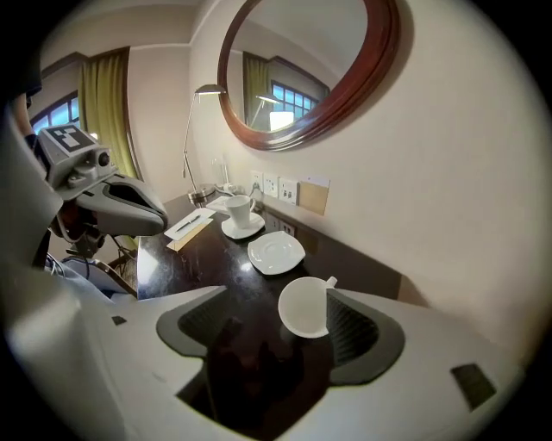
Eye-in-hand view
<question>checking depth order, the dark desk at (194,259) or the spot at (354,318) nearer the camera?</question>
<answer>That would be the spot at (354,318).</answer>
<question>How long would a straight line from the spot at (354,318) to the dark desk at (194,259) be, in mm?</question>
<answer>approx 397 mm</answer>
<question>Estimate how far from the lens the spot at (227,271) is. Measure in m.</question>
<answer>The camera is 0.302 m from the spot at (227,271).</answer>
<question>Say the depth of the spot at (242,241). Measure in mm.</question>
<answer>It's 390 mm away.</answer>
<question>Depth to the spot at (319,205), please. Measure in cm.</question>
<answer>Somewhere near 39.8 cm.</answer>
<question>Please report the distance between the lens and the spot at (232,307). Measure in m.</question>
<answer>It's 0.230 m away.</answer>
